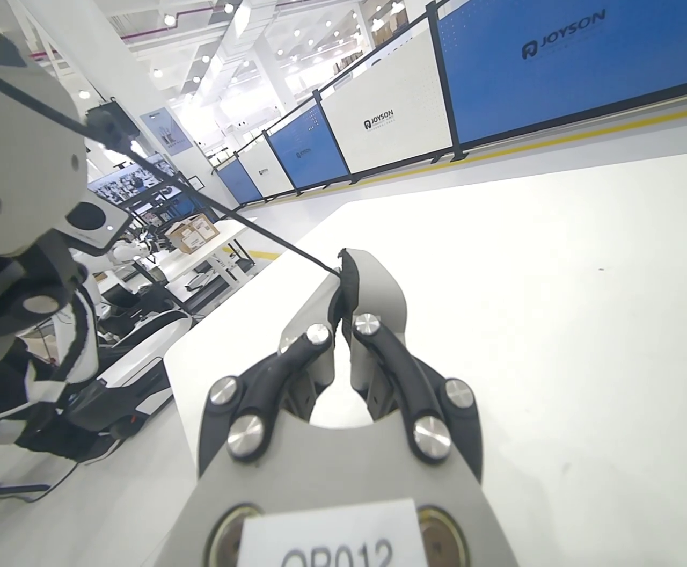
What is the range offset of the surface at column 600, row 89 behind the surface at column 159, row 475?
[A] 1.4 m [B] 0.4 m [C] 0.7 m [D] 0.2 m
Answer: B
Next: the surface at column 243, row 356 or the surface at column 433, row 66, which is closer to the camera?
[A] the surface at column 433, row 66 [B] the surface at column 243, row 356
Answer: B
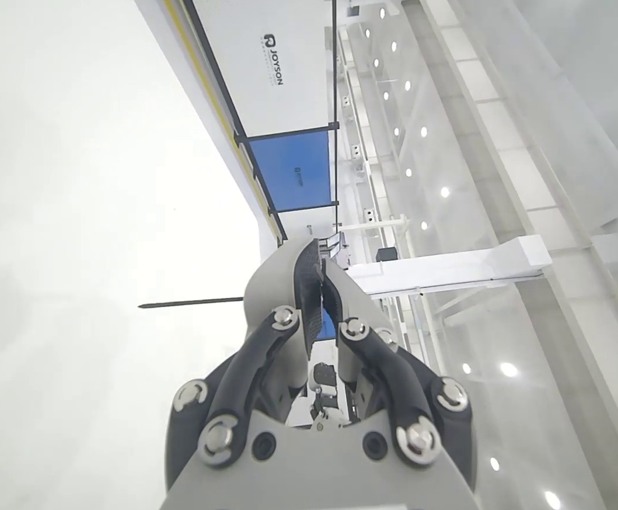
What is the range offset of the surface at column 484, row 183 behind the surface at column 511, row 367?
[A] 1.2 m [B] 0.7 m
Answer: B
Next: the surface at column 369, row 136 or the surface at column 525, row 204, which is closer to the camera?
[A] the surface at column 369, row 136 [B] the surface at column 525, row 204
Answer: B
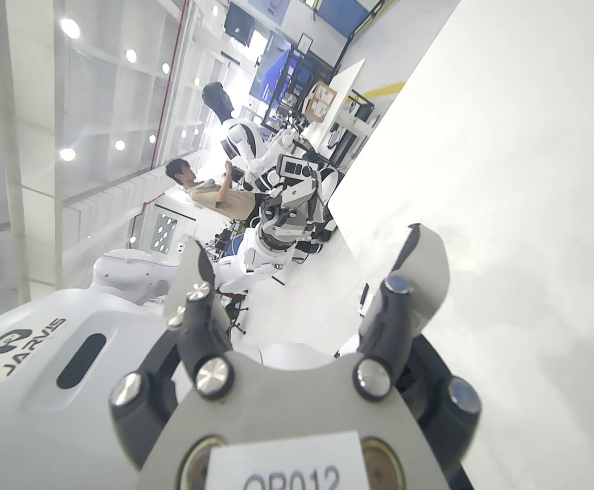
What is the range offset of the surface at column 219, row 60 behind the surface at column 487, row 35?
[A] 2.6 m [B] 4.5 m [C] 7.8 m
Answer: B
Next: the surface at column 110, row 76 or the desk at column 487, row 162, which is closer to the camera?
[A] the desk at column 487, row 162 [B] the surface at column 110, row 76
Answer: A
